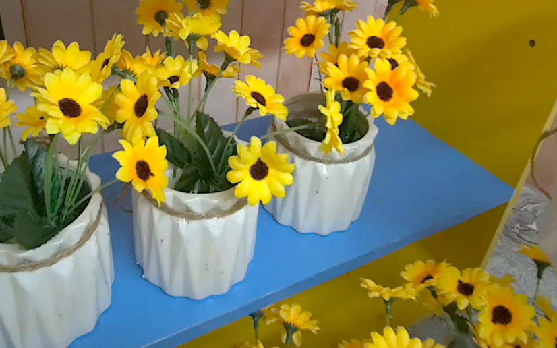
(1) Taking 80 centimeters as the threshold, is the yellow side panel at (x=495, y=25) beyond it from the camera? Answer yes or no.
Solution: no
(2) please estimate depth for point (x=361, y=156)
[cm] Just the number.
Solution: 35.7
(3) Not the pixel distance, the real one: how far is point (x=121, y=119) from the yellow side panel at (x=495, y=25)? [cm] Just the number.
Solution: 35.9
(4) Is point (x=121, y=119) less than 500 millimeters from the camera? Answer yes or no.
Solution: yes
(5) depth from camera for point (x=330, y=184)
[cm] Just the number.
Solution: 35.3
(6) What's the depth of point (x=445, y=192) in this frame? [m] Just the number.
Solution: 0.451
